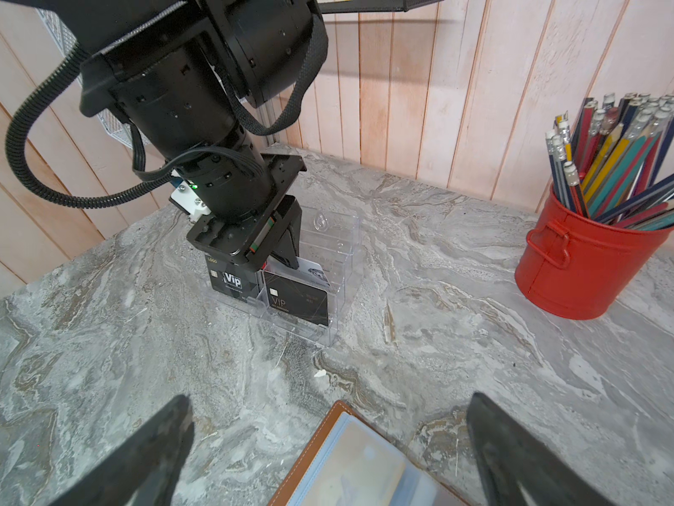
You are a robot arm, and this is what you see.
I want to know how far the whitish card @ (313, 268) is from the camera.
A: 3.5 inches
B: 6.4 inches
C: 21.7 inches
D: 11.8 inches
D
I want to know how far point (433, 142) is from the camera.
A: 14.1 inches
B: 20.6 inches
B
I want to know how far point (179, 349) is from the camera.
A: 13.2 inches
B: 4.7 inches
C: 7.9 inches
A
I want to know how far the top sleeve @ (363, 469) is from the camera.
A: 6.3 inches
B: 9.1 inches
B
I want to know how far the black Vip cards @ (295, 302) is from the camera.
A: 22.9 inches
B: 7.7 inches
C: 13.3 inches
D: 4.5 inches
C
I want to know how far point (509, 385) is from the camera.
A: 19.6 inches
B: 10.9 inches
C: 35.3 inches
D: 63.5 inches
B
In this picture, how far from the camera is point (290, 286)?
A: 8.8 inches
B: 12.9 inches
B
